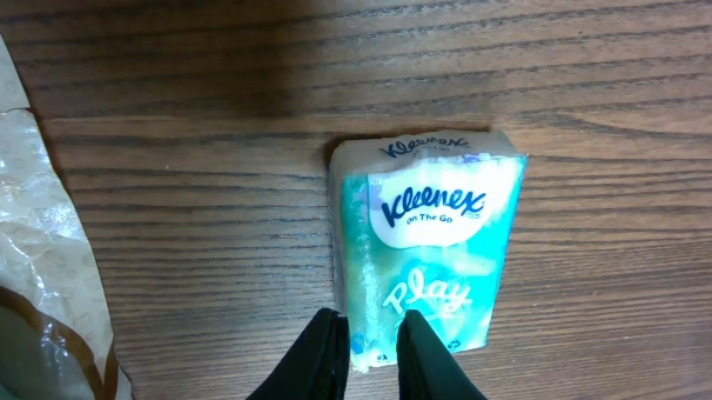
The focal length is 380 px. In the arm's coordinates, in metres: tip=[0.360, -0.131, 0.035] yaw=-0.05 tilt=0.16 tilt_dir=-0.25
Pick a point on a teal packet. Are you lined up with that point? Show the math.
Teal packet: pixel (425, 187)
Where the gripper would land: (354, 292)
Offset right in the picture ~ 0.018 m
Offset up in the picture ~ 0.031 m
Picture right, in the arm's axes = (cos(yaw), sin(yaw)) = (cos(-0.05), sin(-0.05)) = (0.999, -0.050)
Picture up, in the arm's axes = (-sin(yaw), cos(yaw)) = (0.050, 0.999)
Move = offset right * picture right + offset up * picture up = 0.018 * (0.999, -0.050) + 0.031 * (0.050, 0.999) = (0.020, 0.030) m
Target = tip + move = (0.360, -0.131) + (0.020, 0.030) = (0.380, -0.101) m
Distance to move = sqrt(0.020**2 + 0.030**2) = 0.036 m
Lined up (within 0.02 m)? 0.036 >= 0.02, so no
